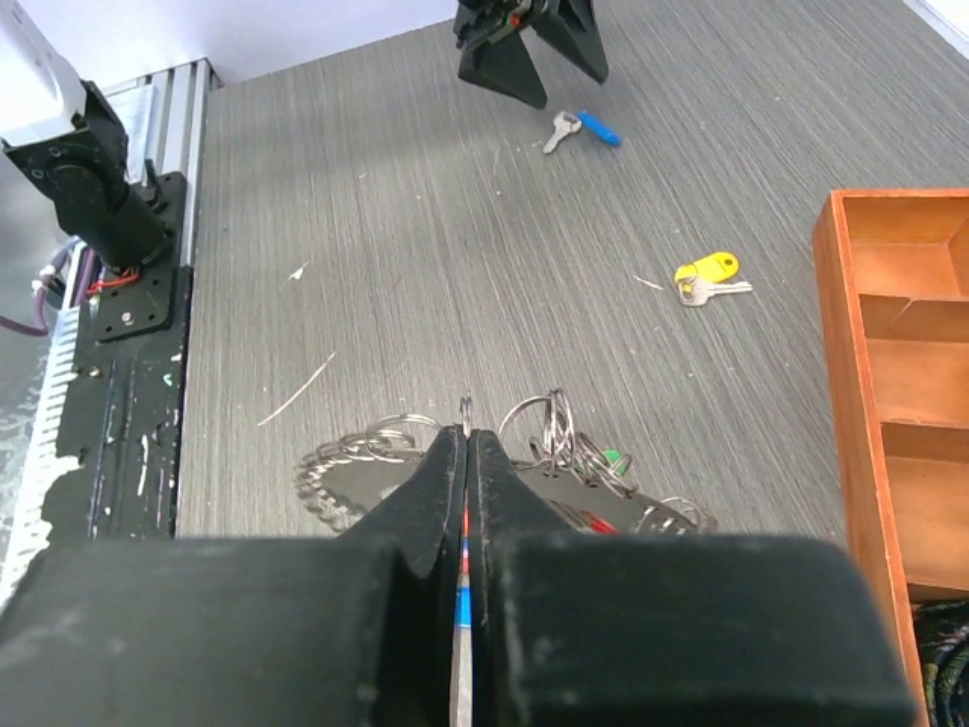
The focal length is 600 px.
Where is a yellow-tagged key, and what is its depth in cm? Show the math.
Pixel: (718, 265)
Opposite edges: (680, 267), (738, 267)
Size in pixels = 738 - 680 = 58 px
True size ~ 4.2 cm
Depth = focal length * true size / size in pixels = 600 * 4.2 / 58 = 43.4 cm
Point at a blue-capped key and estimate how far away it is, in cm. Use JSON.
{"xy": [591, 121], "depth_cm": 53.4}
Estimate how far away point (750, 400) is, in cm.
39.0
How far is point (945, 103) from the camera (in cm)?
48.5
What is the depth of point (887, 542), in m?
0.29
